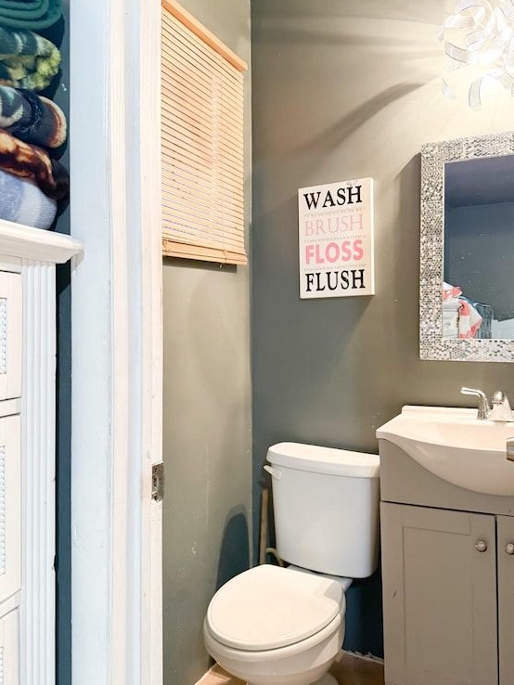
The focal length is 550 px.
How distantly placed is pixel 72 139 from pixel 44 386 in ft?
1.20

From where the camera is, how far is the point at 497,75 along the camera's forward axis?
5.52 ft

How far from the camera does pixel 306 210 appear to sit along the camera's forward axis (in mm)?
2111

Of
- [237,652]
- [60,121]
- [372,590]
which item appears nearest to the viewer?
[60,121]

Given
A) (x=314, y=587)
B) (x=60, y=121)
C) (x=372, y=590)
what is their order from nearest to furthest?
(x=60, y=121) → (x=314, y=587) → (x=372, y=590)

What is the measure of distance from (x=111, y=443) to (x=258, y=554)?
5.33 ft

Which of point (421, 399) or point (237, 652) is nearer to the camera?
point (237, 652)

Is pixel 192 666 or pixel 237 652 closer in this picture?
pixel 237 652

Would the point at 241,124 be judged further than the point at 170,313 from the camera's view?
Yes

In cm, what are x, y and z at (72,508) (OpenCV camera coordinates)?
(-27, 25, 83)

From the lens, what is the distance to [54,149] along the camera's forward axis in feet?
2.65

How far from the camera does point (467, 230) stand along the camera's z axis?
1.86 m

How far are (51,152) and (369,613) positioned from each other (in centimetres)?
190

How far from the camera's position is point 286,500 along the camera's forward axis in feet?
6.31

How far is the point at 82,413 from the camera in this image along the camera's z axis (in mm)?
825

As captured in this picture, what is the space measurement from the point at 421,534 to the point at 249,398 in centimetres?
87

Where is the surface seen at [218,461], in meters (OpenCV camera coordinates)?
(-0.14, 0.43, 2.03)

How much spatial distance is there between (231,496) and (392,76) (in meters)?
1.65

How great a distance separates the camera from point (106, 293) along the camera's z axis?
813 mm

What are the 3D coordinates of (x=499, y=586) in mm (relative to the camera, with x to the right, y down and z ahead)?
(659, 661, 1527)

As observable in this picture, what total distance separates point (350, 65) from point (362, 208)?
0.54 m

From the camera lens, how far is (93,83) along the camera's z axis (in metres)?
0.80

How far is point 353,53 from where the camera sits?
203 centimetres
